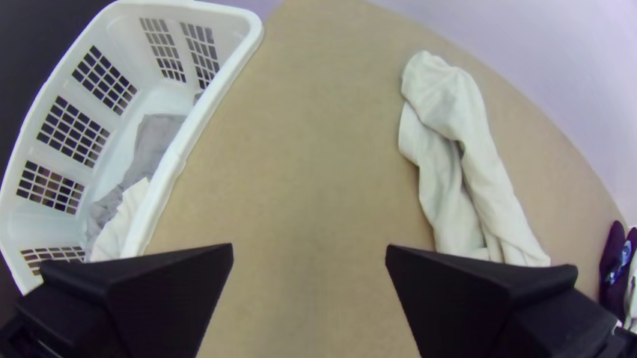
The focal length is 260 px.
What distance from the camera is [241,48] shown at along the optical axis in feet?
0.941

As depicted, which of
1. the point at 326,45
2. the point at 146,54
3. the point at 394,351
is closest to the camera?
the point at 394,351

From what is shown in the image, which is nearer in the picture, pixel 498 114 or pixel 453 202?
pixel 453 202

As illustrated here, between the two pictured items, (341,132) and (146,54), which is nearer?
(341,132)

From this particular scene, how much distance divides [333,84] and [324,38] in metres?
0.081

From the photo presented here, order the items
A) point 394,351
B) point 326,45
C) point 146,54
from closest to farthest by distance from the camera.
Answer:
point 394,351
point 326,45
point 146,54

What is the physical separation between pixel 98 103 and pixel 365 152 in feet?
1.904

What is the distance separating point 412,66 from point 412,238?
8.08 inches

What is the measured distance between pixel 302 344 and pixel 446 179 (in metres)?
0.232

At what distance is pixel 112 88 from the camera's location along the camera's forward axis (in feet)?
1.409

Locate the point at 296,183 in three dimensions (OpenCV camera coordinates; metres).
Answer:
(-0.022, 0.005, 0.264)

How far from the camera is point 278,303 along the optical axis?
0.233 meters

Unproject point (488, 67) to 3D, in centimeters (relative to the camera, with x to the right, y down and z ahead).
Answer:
(29.8, -19.6, 34.9)

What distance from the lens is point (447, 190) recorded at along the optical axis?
10.03 inches

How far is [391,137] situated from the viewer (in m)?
0.288

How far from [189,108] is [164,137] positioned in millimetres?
89

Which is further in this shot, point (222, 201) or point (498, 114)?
point (498, 114)

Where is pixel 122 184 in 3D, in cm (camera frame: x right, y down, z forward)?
(-42.9, 0.9, 44.8)

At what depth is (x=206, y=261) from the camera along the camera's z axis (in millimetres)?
80

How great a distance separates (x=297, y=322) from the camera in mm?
229

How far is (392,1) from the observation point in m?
0.433

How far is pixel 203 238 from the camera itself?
24.0 centimetres

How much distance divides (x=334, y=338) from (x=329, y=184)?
162mm
